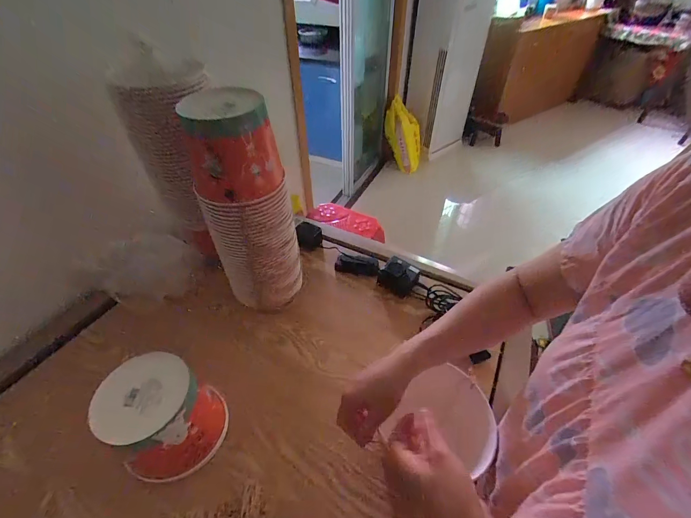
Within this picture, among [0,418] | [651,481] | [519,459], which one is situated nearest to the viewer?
[651,481]

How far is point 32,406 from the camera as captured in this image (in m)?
0.604

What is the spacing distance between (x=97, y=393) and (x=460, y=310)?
50.8 centimetres

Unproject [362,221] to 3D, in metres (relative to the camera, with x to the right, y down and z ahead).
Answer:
(0.063, -0.141, 1.215)

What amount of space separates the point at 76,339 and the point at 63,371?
0.208 ft

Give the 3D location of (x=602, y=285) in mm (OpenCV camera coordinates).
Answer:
(235, 24, 298)

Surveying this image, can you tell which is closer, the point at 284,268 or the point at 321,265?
the point at 284,268

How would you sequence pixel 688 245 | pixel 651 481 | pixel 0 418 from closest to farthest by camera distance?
pixel 651 481, pixel 688 245, pixel 0 418

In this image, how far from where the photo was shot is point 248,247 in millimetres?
612

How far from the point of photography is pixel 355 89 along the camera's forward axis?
153.5 cm

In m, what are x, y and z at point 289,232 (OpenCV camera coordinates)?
(-0.111, -0.053, 0.646)

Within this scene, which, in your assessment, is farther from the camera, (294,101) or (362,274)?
(294,101)

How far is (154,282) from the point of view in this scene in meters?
0.758

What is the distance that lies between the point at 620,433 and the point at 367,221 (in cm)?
102.8

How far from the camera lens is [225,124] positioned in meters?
0.457

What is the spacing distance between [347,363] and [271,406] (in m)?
0.158

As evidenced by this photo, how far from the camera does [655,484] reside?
20.3 centimetres

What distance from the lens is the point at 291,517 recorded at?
1.521 feet

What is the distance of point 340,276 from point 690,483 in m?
0.633

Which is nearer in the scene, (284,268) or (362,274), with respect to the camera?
(284,268)

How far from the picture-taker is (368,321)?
713 millimetres

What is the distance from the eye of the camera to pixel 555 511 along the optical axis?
25.6 cm

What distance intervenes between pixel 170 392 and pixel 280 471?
211 millimetres
